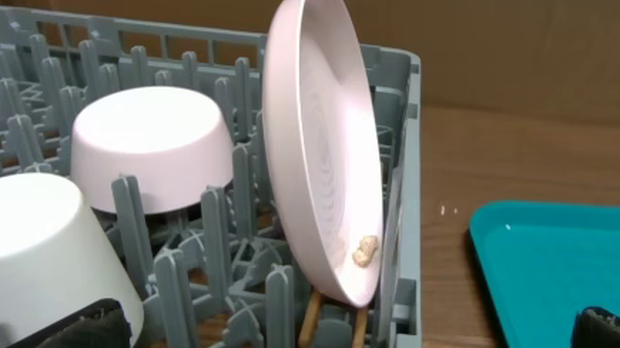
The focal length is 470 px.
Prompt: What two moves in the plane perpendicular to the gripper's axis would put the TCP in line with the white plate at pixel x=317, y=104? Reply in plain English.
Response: It's 2.3 cm to the left and 2.8 cm down.

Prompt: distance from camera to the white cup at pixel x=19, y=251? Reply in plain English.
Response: 17.5 cm.

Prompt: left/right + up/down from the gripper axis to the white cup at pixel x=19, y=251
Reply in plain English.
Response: The sideways and vertical offset from the gripper's axis to the white cup at pixel x=19, y=251 is 12.7 cm to the left and 3.6 cm down.

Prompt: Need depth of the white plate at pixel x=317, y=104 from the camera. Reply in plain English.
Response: Around 30.2 cm.

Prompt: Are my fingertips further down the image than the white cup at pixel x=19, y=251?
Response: Yes.

